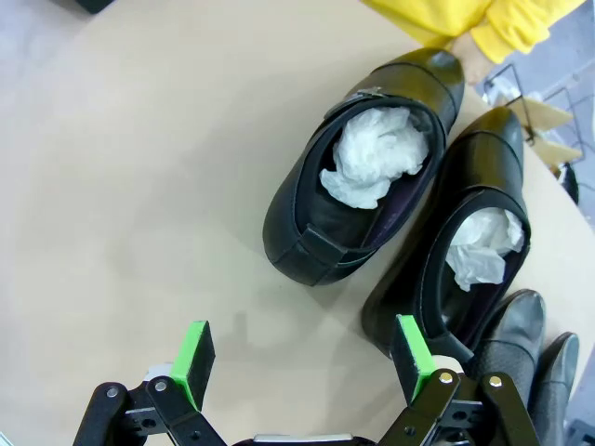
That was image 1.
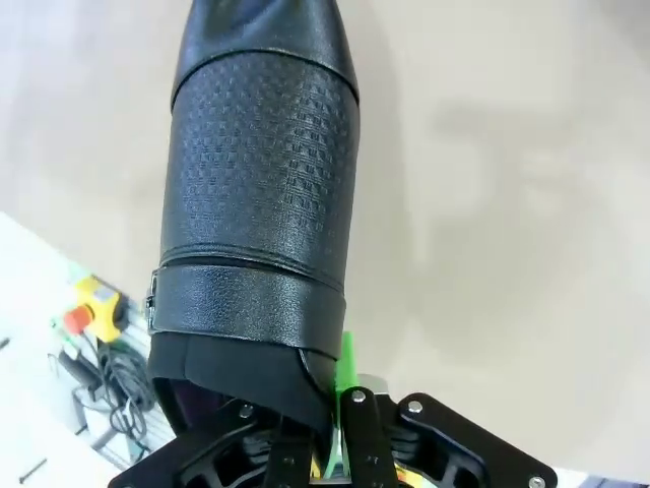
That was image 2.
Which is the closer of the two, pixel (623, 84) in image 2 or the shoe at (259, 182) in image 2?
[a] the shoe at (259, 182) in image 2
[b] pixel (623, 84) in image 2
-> a
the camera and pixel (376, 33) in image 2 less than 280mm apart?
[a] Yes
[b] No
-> a
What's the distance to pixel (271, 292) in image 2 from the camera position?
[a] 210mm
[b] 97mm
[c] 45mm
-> b
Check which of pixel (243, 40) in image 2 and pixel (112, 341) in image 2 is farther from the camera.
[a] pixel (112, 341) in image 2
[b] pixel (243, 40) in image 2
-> a
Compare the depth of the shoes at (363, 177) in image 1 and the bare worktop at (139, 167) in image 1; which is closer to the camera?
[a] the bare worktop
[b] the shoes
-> b
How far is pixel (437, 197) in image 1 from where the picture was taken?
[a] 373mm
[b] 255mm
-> b
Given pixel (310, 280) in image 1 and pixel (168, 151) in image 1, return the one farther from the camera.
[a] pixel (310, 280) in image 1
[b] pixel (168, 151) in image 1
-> b
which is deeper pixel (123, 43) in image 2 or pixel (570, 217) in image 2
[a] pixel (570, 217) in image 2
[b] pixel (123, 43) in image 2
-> b
